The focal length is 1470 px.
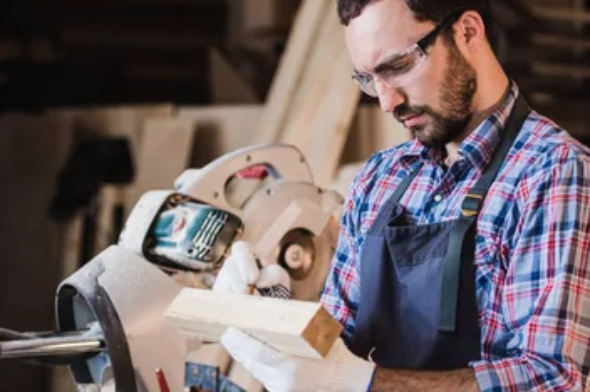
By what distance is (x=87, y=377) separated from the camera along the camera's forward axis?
117 inches

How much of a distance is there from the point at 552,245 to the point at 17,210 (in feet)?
16.5

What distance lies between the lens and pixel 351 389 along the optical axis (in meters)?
2.04

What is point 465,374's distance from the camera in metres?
2.02

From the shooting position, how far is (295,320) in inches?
77.4

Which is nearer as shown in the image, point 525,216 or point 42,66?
point 525,216

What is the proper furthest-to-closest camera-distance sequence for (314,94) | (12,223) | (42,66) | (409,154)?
(42,66)
(12,223)
(314,94)
(409,154)

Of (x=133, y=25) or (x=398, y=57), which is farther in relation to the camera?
(x=133, y=25)

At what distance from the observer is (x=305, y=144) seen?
5227 millimetres

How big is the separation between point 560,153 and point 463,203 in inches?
6.4

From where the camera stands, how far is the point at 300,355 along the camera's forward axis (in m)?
2.02

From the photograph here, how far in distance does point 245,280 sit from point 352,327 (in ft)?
0.93

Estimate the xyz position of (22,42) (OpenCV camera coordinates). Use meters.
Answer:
(-1.60, -0.90, 8.69)

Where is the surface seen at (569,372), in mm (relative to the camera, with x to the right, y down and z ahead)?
(374, 241, 2000)

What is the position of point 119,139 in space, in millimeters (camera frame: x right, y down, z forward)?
(-779, -250, 6568)

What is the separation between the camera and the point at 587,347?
79.7 inches

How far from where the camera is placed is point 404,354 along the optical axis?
2.17 m

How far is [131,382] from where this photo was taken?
286 centimetres

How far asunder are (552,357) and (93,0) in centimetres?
735

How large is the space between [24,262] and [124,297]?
3.97 metres

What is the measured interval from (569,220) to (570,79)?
577 cm

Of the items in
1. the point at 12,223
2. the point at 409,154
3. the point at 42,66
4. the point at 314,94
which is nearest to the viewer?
the point at 409,154

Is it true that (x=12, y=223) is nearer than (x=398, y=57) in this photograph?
No
